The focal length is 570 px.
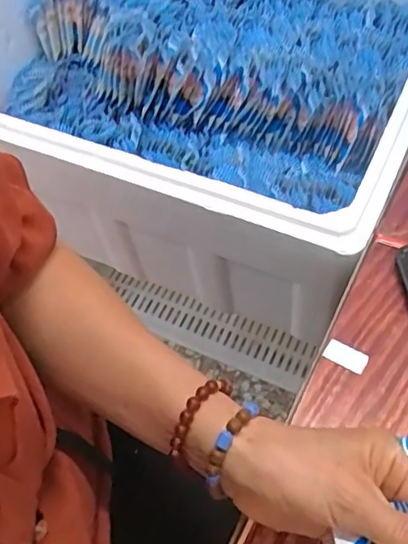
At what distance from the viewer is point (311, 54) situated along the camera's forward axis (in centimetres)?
67.8

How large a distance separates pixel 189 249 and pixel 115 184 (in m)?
0.105

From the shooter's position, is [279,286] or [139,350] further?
[279,286]

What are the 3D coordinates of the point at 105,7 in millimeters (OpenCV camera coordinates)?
(-131, -353, 762)

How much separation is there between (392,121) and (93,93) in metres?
0.415

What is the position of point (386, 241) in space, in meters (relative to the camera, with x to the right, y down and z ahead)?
(0.162, -0.028, 0.499)

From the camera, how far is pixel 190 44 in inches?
27.93

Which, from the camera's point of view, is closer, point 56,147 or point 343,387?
point 343,387

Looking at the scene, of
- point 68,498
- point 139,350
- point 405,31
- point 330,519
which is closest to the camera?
point 330,519

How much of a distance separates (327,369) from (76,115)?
526mm

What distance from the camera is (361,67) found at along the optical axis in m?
0.655

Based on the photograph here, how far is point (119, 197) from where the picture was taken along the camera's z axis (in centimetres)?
59.8

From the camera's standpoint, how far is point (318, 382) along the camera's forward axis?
1.425 ft

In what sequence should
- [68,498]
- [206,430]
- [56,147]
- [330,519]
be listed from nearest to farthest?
1. [330,519]
2. [206,430]
3. [68,498]
4. [56,147]

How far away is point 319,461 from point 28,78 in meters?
0.685

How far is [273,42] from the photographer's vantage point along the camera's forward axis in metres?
0.700

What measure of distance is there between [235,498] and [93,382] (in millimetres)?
112

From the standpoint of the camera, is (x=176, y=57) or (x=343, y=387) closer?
(x=343, y=387)

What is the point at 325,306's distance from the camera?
0.596 meters

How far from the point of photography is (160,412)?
343 mm

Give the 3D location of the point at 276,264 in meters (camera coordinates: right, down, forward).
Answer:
(0.072, -0.008, 0.562)

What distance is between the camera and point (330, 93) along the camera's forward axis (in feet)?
2.129

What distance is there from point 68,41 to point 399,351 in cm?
64.1
